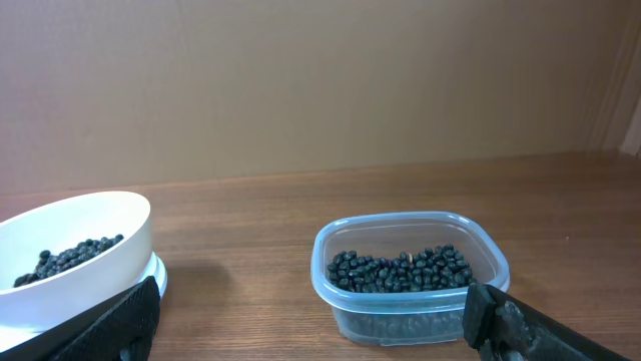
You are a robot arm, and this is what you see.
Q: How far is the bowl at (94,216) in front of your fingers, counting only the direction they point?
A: Something like 25.9 cm.
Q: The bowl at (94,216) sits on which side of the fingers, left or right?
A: Looks like left.
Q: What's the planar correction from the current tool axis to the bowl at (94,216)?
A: Move the gripper 26.8 cm left and 12.8 cm down.
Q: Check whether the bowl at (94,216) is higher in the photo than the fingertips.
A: Yes.
